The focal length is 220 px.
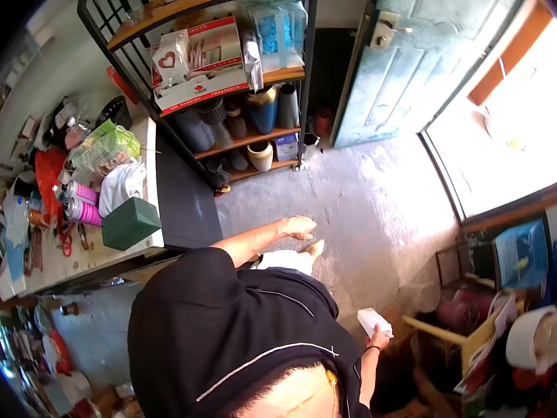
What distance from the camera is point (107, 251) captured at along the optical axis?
520mm

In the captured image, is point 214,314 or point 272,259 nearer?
point 214,314

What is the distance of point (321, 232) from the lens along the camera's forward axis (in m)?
1.386

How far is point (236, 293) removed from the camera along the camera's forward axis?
230mm

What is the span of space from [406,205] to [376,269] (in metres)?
0.532

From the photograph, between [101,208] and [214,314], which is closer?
[214,314]

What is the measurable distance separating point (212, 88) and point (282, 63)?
849mm

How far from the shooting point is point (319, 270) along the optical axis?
1.342 metres

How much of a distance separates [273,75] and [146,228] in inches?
25.41

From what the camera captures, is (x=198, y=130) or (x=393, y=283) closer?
(x=198, y=130)

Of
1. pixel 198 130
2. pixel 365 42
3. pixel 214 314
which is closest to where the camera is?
pixel 214 314

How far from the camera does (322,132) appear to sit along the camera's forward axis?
1439 mm

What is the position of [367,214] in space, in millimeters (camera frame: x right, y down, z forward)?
(614, 39, 1394)

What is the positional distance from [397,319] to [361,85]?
136.6 cm

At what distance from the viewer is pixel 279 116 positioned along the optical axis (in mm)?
948

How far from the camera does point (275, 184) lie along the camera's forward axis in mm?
1444

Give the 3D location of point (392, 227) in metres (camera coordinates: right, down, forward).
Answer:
(0.804, 0.125, 1.364)

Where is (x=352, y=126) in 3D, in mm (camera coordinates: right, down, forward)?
(468, -538, 1259)

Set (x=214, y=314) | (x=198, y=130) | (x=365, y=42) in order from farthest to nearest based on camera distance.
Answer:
(x=198, y=130) > (x=365, y=42) > (x=214, y=314)

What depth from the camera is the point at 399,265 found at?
130.5 centimetres

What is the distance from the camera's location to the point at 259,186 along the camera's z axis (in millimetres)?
1448

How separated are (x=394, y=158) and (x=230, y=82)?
1.359m

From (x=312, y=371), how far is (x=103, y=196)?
69.7 cm
